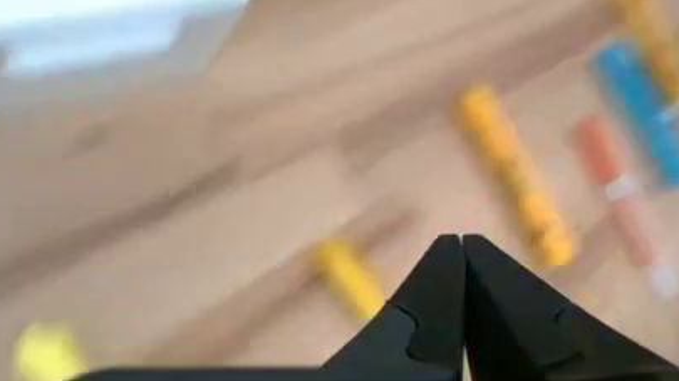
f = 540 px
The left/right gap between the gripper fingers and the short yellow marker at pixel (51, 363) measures 15.1 cm to the left.
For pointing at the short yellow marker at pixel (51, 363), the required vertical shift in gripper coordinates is down.
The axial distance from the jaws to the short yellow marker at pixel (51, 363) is 7.3 cm.
